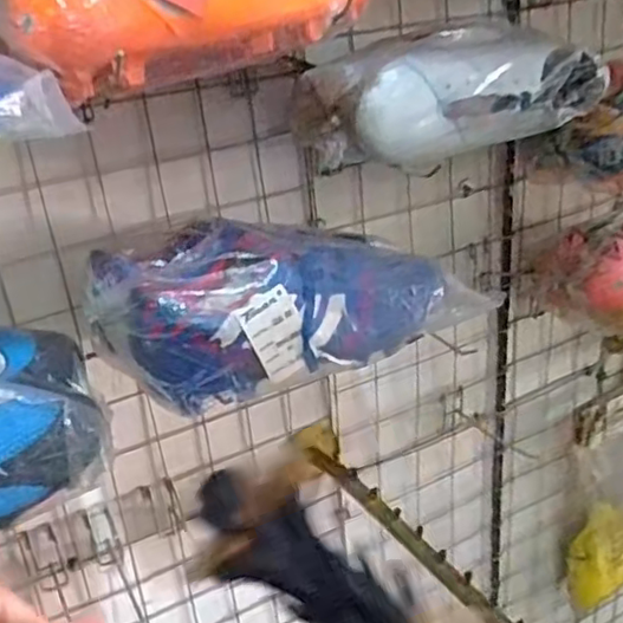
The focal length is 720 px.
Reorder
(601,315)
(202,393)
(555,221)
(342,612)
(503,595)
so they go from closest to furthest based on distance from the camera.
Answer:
(342,612)
(202,393)
(601,315)
(555,221)
(503,595)

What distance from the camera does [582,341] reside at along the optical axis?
98.8 cm

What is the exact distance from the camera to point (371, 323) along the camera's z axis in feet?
1.758

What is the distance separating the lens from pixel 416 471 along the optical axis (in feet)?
2.898

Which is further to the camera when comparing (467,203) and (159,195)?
(467,203)

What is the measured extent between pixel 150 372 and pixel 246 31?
0.745 feet

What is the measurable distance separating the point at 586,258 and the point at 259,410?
0.371 meters

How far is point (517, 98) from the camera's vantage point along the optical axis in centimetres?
57.7

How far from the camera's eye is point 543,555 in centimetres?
107.4

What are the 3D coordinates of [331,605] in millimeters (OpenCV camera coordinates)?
(13, 185, 440)

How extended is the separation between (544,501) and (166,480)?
23.23 inches

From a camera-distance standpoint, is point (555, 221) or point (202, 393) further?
point (555, 221)

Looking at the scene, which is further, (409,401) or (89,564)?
(409,401)

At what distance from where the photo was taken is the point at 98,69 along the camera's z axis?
1.349ft

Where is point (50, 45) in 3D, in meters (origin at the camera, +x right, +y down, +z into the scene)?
(-0.144, -0.146, 0.397)

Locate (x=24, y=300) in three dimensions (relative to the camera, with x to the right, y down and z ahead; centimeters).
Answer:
(-23.5, -0.9, 57.5)

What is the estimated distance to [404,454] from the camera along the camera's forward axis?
34.20 inches

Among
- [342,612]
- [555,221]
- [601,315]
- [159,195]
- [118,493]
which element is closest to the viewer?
[342,612]

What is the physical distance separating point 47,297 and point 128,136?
0.148 m

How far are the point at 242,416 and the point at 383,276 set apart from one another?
0.267 metres

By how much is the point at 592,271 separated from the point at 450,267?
0.145 meters

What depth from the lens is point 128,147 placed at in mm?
592

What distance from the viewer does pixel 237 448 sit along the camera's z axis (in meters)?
0.738
